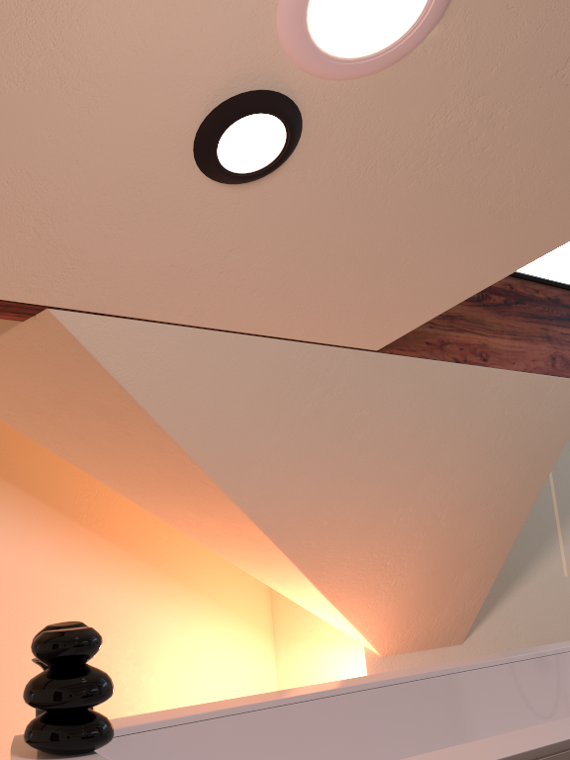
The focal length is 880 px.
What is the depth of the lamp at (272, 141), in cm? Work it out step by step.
Opposite edges: (195, 136), (300, 136)
Real size ≈ 21.9 cm
Size in pixels = 300 - 195 = 105 px
Depth = focal length · real size / size in pixels = 880 · 21.9 / 105 = 183.5 cm
